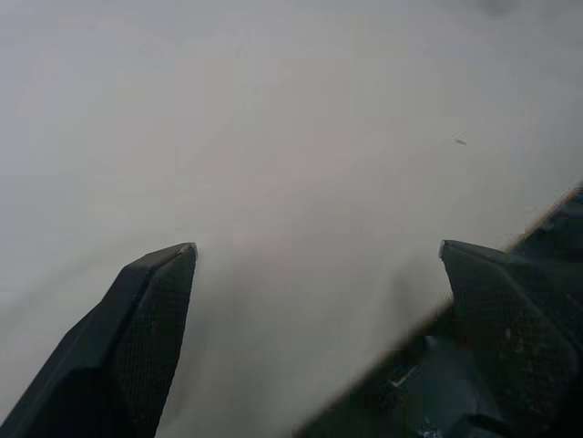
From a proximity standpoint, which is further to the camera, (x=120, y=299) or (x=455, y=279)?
(x=455, y=279)

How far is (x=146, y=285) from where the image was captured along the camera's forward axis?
0.07m

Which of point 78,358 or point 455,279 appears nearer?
point 78,358

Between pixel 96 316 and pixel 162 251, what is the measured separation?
0.097 feet

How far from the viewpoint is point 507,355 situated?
0.07 m

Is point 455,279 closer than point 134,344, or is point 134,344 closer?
point 134,344

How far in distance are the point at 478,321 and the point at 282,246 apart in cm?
7.0

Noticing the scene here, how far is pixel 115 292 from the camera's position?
0.07 metres

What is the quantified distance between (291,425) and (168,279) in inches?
2.30

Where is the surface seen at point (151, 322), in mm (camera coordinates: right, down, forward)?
(-27, 20, 70)

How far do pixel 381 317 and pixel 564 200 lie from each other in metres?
0.13

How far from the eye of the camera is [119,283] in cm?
7.0

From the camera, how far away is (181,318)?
0.09 metres

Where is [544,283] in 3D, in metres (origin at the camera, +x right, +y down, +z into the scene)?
(0.048, 0.012, 0.068)

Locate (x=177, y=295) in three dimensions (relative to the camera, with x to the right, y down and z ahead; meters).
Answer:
(-0.027, 0.018, 0.086)

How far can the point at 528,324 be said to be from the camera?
6.4 centimetres

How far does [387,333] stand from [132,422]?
90 mm

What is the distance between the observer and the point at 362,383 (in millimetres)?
118

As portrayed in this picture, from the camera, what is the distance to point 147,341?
69mm

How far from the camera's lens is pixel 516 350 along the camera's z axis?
0.219 ft

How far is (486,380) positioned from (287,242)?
76mm
